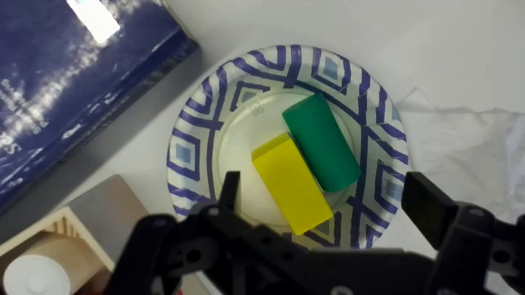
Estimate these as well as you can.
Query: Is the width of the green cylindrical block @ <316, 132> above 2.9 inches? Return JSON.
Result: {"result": false}
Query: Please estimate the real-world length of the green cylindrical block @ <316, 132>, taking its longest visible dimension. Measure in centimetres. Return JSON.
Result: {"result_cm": 6.4}
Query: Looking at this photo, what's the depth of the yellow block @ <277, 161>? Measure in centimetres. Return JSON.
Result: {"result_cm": 19.4}
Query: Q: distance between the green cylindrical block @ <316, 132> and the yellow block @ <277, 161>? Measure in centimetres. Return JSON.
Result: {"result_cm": 3.1}
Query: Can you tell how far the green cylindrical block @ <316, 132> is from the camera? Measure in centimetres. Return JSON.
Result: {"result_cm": 19.6}
